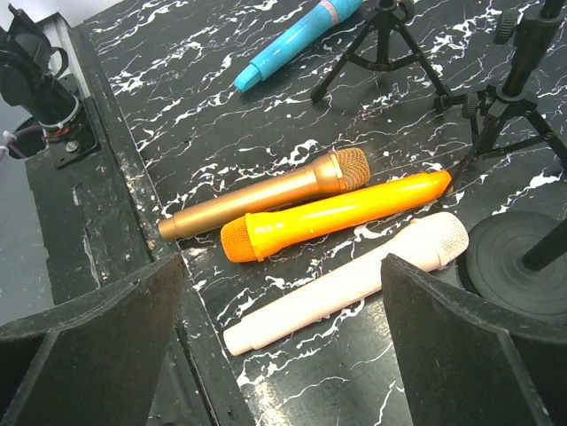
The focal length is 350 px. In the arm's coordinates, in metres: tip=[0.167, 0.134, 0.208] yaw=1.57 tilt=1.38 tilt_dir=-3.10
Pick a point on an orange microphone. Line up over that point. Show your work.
Orange microphone: pixel (252, 237)
Where the gripper would land: (324, 341)
Offset right in the image ≈ -0.057 m
Offset up in the image ≈ 0.088 m
Image right, in the arm's axes = (cos(yaw), sin(yaw)) = (cos(1.57), sin(1.57)) = (0.001, 1.000)
Image up, in the arm's axes = (-sin(yaw), cos(yaw)) = (-1.000, 0.001)
Move = offset right · image right + offset up · image up = -0.057 · (0.001, 1.000) + 0.088 · (-1.000, 0.001) = (-0.088, -0.057) m
New position = tip + move = (0.167, 0.134) + (-0.088, -0.057) = (0.079, 0.077) m
Length of the move = √((-0.088)² + (-0.057)²) = 0.105 m
Lined up before the move (within 0.02 m)? 0.105 ≥ 0.02, so no
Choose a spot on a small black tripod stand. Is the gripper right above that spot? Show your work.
Small black tripod stand: pixel (392, 17)
Where the gripper would land: (324, 341)
Offset right in the image ≈ 0.101 m
Offset up in the image ≈ 0.310 m
Image right, in the arm's axes = (cos(yaw), sin(yaw)) = (cos(1.57), sin(1.57)) = (0.001, 1.000)
Image up, in the arm's axes = (-sin(yaw), cos(yaw)) = (-1.000, 0.001)
Move = offset right · image right + offset up · image up = 0.101 · (0.001, 1.000) + 0.310 · (-1.000, 0.001) = (-0.310, 0.101) m
New position = tip + move = (0.167, 0.134) + (-0.310, 0.101) = (-0.143, 0.235) m
Length of the move = √((-0.310)² + 0.101²) = 0.326 m
Lined up (within 0.02 m)? 0.326 ≥ 0.02, so no
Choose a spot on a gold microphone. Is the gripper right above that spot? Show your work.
Gold microphone: pixel (339, 172)
Where the gripper would land: (324, 341)
Offset right in the image ≈ 0.029 m
Offset up in the image ≈ 0.152 m
Image right, in the arm's axes = (cos(yaw), sin(yaw)) = (cos(1.57), sin(1.57)) = (0.001, 1.000)
Image up, in the arm's axes = (-sin(yaw), cos(yaw)) = (-1.000, 0.001)
Move = offset right · image right + offset up · image up = 0.029 · (0.001, 1.000) + 0.152 · (-1.000, 0.001) = (-0.152, 0.029) m
New position = tip + move = (0.167, 0.134) + (-0.152, 0.029) = (0.015, 0.163) m
Length of the move = √((-0.152)² + 0.029²) = 0.155 m
Lined up (within 0.02 m)? 0.155 ≥ 0.02, so no
